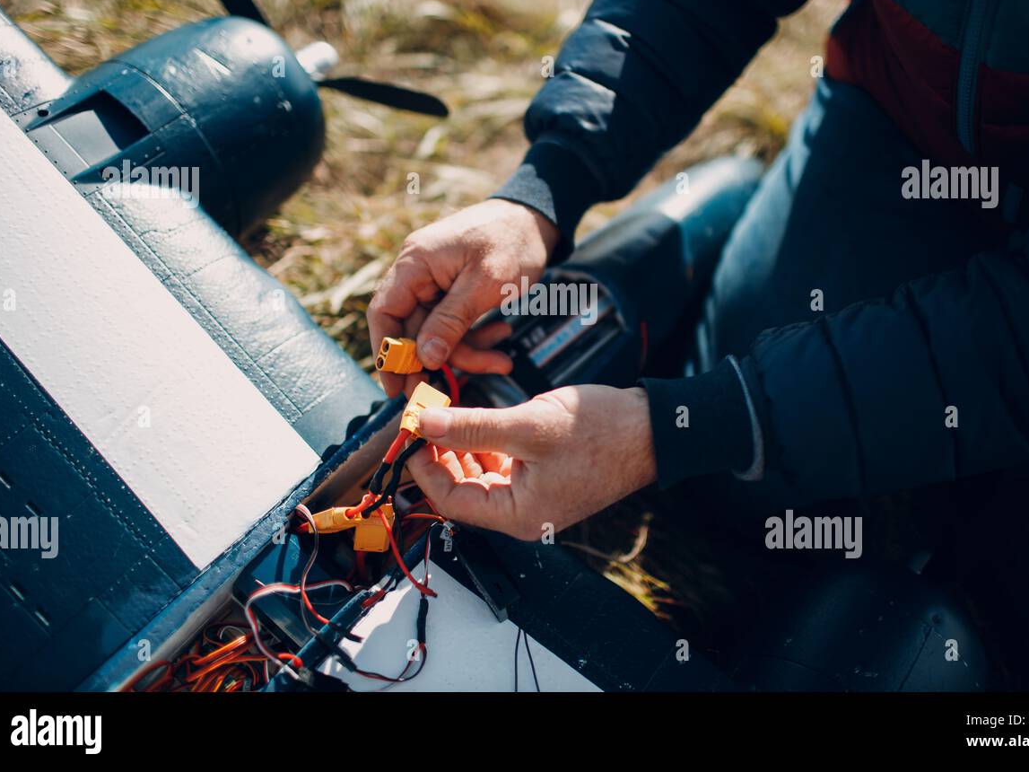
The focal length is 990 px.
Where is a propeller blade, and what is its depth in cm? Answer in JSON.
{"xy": [387, 95], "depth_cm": 78.4}
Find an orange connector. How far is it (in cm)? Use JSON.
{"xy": [361, 524], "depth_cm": 50.7}
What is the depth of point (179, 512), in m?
0.499
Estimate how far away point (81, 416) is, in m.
0.503
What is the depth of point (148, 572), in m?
0.486
